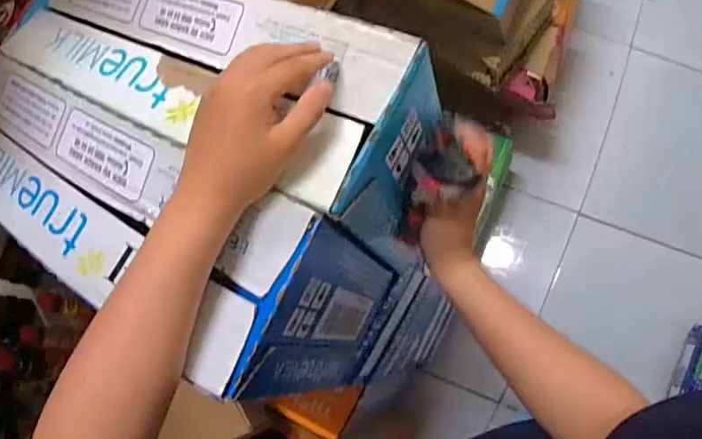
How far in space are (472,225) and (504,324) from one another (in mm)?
85

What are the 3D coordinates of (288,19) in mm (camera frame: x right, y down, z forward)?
(-46, -142, 371)

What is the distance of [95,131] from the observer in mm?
394

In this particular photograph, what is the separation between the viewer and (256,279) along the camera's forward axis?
1.108 feet

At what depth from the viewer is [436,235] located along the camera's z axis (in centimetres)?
42.4

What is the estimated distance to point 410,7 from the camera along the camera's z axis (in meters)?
1.024

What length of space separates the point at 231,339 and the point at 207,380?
30 mm

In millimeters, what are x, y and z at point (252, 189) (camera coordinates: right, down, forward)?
(-58, -17, 321)

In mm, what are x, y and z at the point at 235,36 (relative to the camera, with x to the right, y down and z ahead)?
(-88, -135, 388)

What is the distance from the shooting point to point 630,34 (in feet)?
4.204

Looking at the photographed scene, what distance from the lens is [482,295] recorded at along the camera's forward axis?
0.439 metres

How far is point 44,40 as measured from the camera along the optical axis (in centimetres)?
44.3

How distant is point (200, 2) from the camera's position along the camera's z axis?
1.314 feet

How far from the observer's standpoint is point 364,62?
352 millimetres
